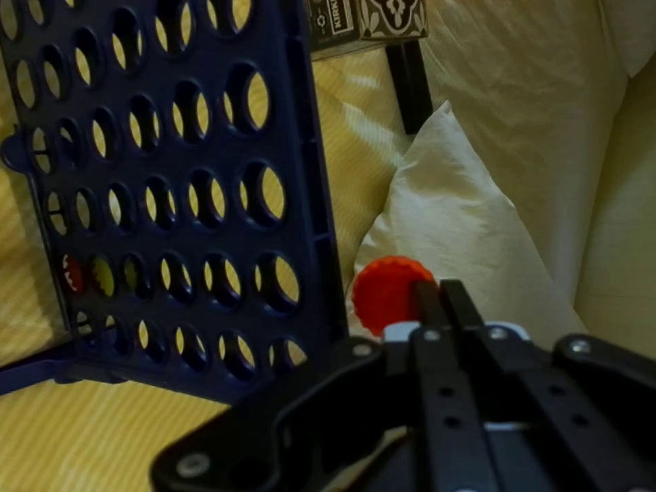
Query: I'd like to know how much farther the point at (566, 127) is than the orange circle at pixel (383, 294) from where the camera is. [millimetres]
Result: 954
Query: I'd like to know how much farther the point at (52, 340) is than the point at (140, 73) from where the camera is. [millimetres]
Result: 126
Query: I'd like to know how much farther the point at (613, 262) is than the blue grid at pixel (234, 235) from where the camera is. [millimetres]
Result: 1051
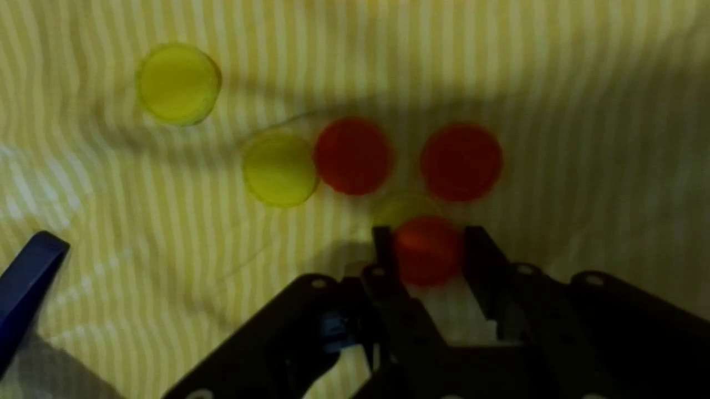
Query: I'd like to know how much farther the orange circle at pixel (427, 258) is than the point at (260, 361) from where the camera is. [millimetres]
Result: 68
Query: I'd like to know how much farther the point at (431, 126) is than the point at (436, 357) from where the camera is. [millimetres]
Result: 80
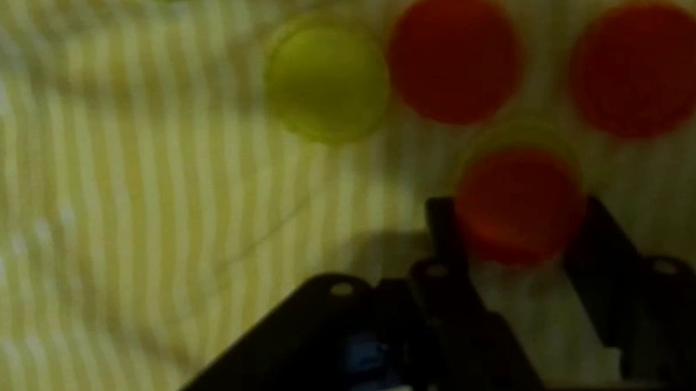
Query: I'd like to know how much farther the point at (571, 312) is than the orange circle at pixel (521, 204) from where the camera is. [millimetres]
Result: 23
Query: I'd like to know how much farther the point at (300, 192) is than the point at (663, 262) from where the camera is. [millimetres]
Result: 48
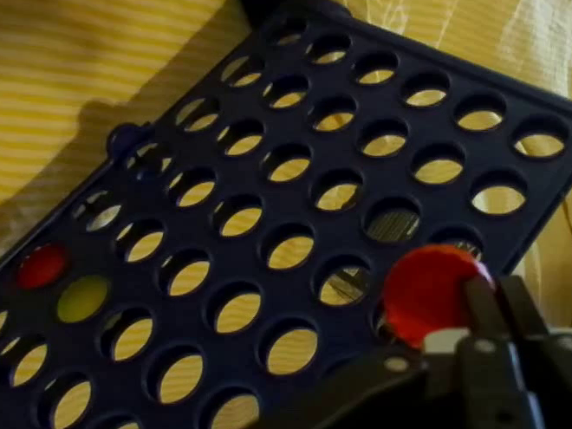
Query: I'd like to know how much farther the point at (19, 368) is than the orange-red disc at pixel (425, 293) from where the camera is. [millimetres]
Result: 129
